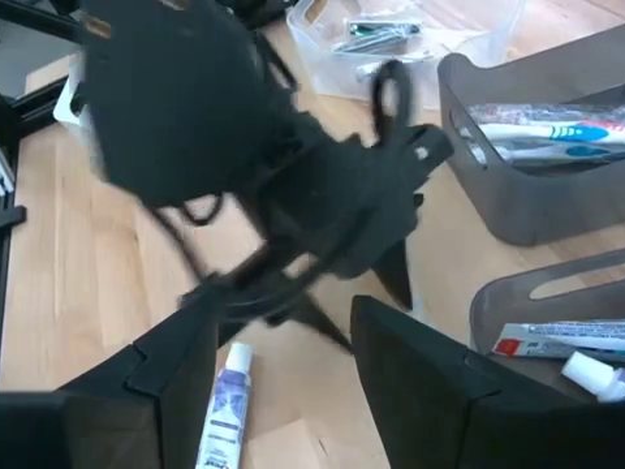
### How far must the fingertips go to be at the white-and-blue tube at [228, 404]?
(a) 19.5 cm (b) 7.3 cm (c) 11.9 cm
a

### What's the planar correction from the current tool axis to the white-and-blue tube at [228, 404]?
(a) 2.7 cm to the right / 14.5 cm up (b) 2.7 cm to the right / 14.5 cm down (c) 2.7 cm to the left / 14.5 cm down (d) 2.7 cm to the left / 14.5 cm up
c

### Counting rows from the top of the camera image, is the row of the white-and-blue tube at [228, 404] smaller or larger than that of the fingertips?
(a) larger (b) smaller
a

